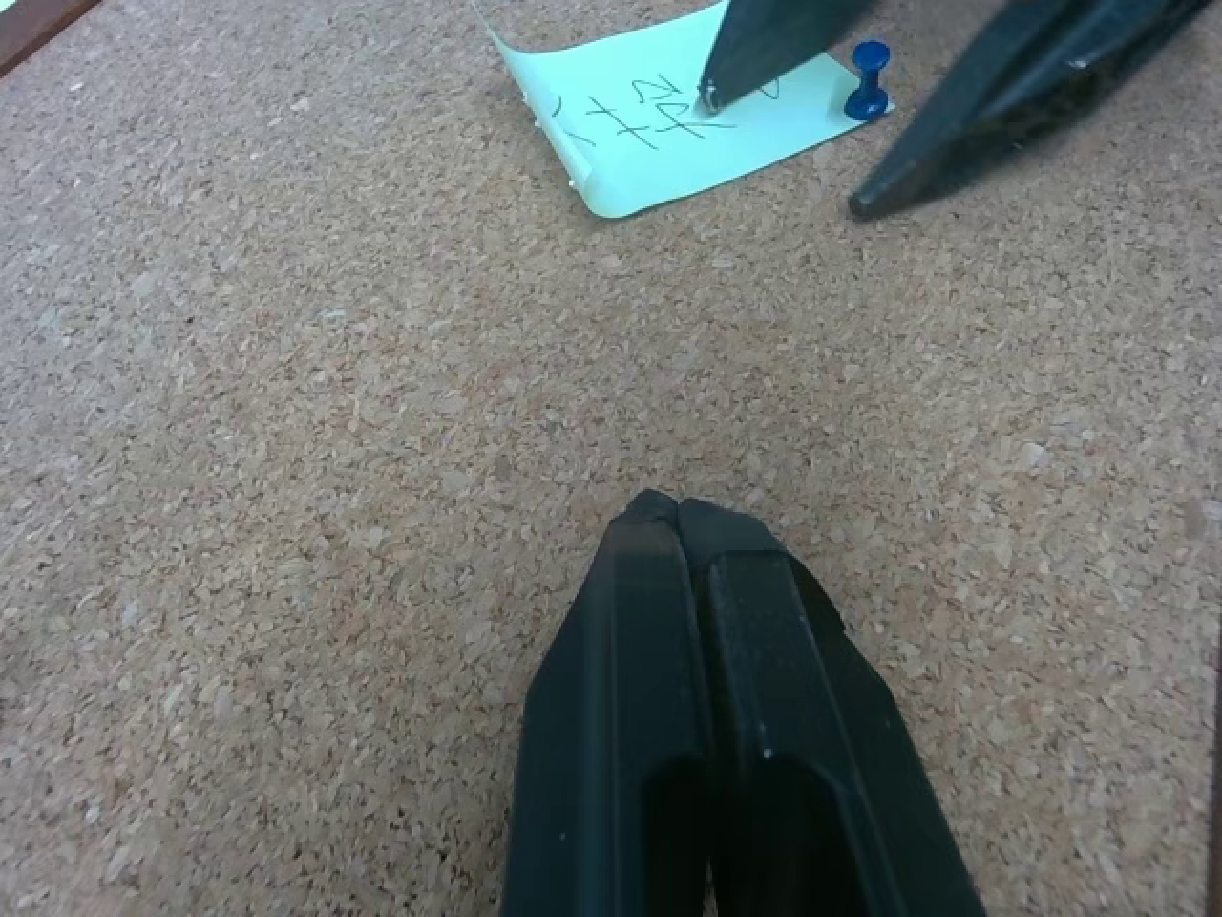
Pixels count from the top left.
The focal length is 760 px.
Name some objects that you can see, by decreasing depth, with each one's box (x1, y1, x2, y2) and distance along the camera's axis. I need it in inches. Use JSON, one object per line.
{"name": "light green sticky note", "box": [489, 2, 861, 218], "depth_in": 5.8}
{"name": "blue push pin", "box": [844, 40, 890, 122], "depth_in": 5.5}

